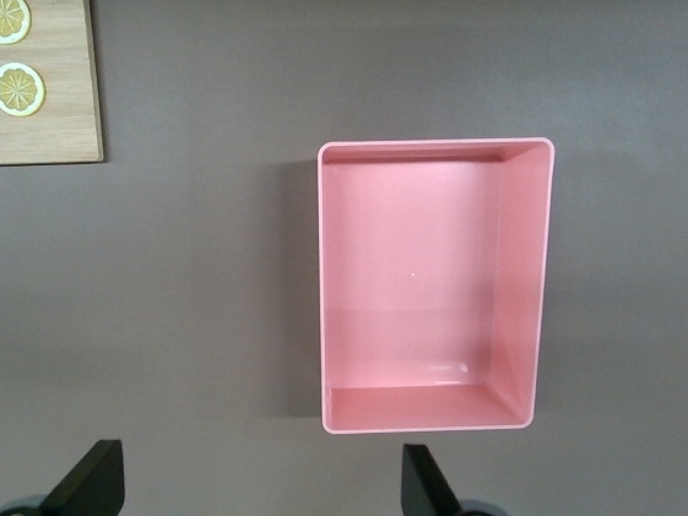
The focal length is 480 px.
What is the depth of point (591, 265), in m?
0.60
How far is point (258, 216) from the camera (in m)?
0.59
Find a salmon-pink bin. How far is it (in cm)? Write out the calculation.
Location: (525, 292)
Edge pixels: (320, 287), (543, 284)
Apparent size = √((543 - 320)² + (287 - 284)²) = 223 px
True size ≈ 25.6 cm
Depth = focal length · true size / apparent size = 480 · 25.6 / 223 = 55.1 cm
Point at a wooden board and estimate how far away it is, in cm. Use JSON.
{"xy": [26, 137], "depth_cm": 55.7}
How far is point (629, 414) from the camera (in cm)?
63.9
